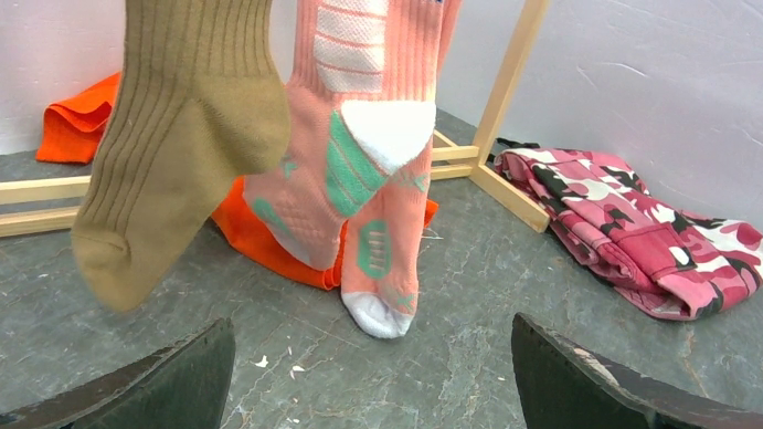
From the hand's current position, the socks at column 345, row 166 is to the left.
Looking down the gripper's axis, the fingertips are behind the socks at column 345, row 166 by 14.8 cm.
